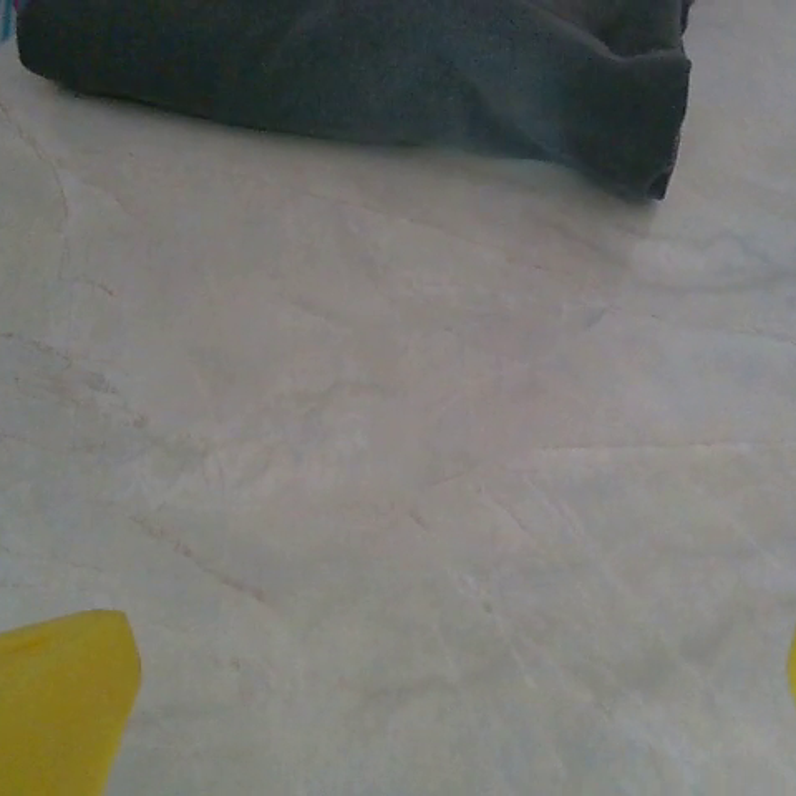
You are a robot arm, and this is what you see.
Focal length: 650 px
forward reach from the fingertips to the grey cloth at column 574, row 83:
17 cm
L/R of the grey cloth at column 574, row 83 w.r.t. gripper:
Right
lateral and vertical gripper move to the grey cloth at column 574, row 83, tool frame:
Right: 4 cm, then up: 7 cm
